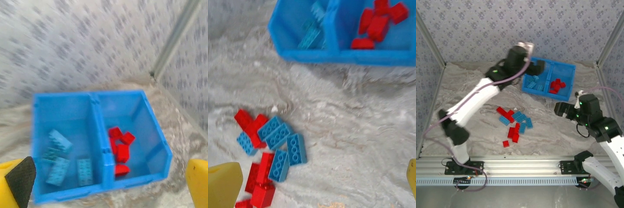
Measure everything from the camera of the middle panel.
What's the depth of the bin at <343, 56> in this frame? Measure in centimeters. About 33.4 centimeters.
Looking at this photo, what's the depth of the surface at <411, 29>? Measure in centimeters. About 33.7 centimeters.
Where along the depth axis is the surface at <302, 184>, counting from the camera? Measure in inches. About 13.9 inches.
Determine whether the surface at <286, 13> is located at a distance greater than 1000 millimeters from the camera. No.
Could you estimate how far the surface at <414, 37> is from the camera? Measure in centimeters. About 25.0 centimeters.
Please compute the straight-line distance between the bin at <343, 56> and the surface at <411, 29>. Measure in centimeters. About 15.6 centimeters.
